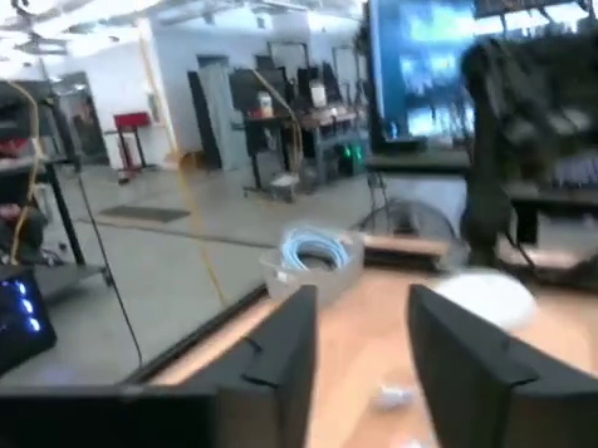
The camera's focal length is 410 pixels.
Q1. Check if the surface at column 114, row 262 is closer to camera than the surface at column 229, row 295. (yes/no)
A1. no

Q2. Check if the surface at column 435, row 97 is closer to camera than the surface at column 266, row 163. (yes/no)
A2. yes

Q3. Check if the surface at column 304, row 265 is closer to camera than the surface at column 327, row 93. (yes/no)
A3. yes

Q4. Is the surface at column 280, row 301 at less than 0.31 m from the camera? (yes/no)
A4. no

Q5. Checking: how far is the surface at column 229, row 295 from the surface at column 435, row 97? In m, please.
A5. approximately 1.87 m

Q6. How far is the surface at column 304, row 265 from the surface at column 114, row 262? In m, please.
A6. approximately 3.05 m

